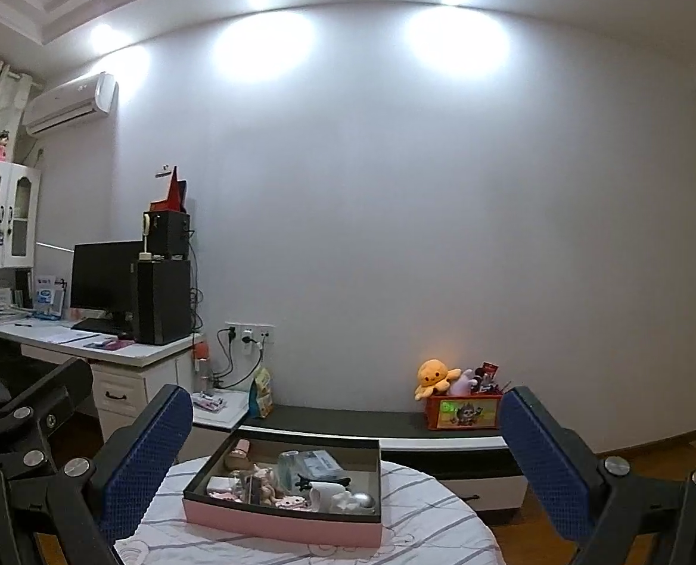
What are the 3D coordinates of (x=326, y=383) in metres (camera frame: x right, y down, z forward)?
(-0.100, 0.469, 1.663)

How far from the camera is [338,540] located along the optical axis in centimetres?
39.7

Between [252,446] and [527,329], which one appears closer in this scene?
[252,446]

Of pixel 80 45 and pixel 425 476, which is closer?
pixel 425 476

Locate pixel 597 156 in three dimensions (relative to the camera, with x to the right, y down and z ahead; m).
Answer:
(1.314, -0.662, 1.529)

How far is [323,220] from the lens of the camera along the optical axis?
64.87 inches

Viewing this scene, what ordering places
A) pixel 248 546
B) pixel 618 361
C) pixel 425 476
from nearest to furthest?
pixel 248 546 < pixel 425 476 < pixel 618 361

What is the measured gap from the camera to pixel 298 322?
5.465 ft

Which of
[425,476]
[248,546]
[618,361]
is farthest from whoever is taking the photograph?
[618,361]

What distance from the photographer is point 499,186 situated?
1581 mm

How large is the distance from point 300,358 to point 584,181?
65.70 inches

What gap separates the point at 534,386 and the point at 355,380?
34.78 inches

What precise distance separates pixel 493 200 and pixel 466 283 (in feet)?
1.335

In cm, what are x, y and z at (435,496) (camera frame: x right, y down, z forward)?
(14.1, 34.4, 50.8)

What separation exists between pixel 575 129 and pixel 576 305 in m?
0.918

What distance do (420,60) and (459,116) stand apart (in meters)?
0.371

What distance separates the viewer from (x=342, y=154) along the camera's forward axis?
1.638 meters

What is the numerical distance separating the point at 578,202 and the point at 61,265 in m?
2.981

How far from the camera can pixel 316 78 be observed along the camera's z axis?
1.645m

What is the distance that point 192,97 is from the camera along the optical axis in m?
1.703

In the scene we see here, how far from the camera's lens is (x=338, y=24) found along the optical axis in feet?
5.360

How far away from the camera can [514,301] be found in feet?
5.200
